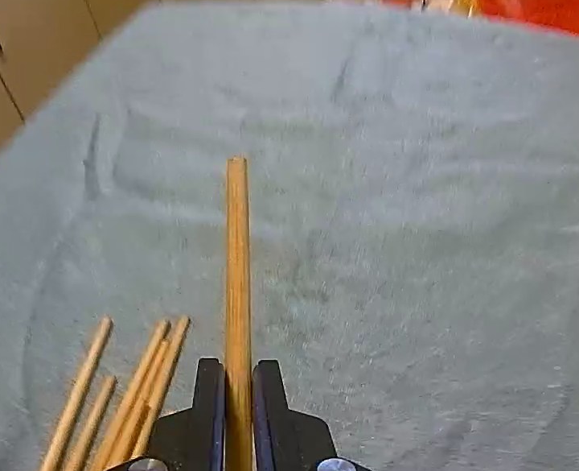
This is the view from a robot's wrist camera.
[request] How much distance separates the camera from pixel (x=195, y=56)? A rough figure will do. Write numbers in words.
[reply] Forty-five centimetres.
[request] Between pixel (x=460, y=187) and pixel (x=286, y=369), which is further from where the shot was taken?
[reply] Pixel (x=460, y=187).
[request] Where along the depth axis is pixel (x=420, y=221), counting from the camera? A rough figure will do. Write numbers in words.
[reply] Twenty-nine centimetres.
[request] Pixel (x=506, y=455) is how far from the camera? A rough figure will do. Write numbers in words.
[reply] Twenty centimetres.
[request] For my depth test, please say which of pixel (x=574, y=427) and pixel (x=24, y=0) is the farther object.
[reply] Pixel (x=24, y=0).
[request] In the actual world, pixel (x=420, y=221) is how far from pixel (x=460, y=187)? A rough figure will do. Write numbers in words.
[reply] Four centimetres.
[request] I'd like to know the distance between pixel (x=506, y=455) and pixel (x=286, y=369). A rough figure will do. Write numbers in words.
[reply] Twelve centimetres.
